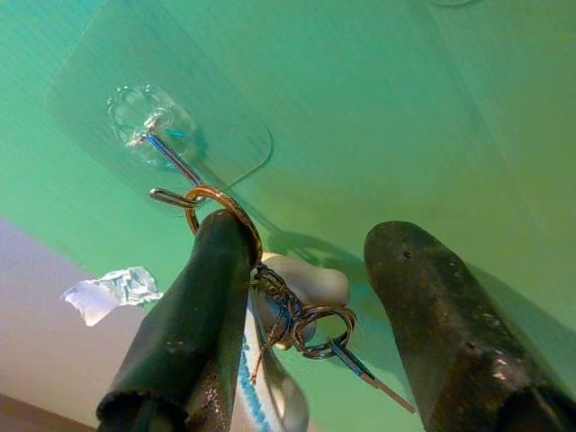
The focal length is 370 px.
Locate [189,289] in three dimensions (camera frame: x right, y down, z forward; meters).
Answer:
(-0.018, 0.014, 0.067)

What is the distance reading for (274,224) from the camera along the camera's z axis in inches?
4.85

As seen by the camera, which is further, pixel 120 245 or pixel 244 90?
pixel 120 245

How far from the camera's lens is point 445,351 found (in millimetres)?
63

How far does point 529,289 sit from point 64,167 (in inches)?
6.49

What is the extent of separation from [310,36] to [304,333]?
3.31 inches

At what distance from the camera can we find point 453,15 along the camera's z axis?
3.05 inches

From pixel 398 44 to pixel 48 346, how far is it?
325mm

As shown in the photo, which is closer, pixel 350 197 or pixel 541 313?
pixel 350 197

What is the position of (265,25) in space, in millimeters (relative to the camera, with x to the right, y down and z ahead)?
(-5, -43, 84)

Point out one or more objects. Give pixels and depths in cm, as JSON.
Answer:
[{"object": "hook", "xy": [175, 157], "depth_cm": 10.9}]

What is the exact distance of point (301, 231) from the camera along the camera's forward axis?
0.12 metres

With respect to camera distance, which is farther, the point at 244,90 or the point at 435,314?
the point at 244,90

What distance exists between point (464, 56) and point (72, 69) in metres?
0.10

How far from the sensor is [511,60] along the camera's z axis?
81 millimetres

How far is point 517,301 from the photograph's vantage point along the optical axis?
0.425 ft

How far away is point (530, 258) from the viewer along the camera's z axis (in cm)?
11.6

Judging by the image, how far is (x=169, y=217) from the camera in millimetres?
131
